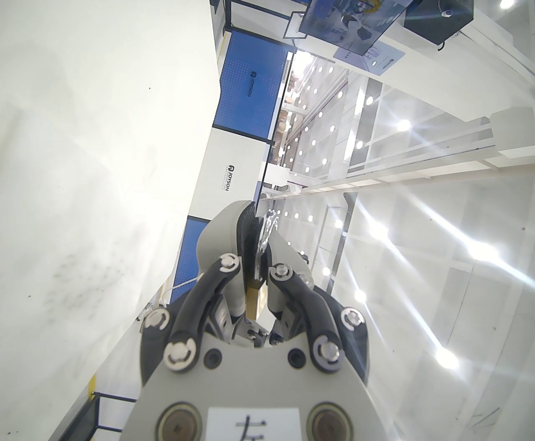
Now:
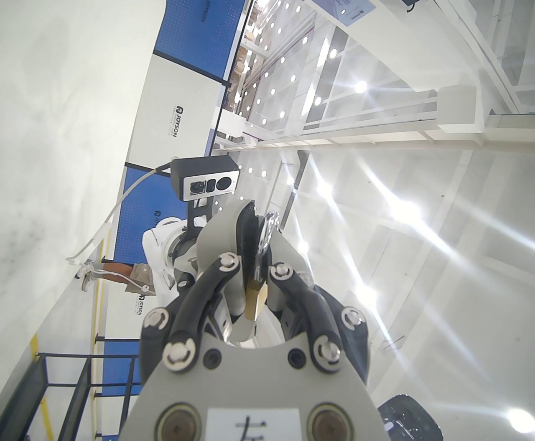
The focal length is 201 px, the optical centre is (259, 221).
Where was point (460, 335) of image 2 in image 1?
out of view
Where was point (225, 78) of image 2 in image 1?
[269, 138]
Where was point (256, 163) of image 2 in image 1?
[302, 209]
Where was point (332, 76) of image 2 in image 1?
[371, 121]
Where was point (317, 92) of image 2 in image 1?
[357, 136]
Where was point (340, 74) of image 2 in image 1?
[380, 117]
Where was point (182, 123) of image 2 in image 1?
[233, 178]
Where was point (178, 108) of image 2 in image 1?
[230, 167]
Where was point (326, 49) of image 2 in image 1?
[362, 98]
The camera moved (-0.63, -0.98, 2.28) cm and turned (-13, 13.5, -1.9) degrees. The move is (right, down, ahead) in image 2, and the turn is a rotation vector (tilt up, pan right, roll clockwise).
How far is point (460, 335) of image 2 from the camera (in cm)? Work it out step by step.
In image 1: out of view, so can't triangulate
Depth by eye ≈ 344.2 cm
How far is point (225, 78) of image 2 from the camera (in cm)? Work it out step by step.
In image 1: (269, 138)
Lens distortion: small
Without the rotation = (269, 138) rotated by (13, -13.5, 1.9) degrees = (223, 75)
Disparity in y = 75 - 78 = -3 px, too small to triangulate
Depth by eye ≈ 265.4 cm
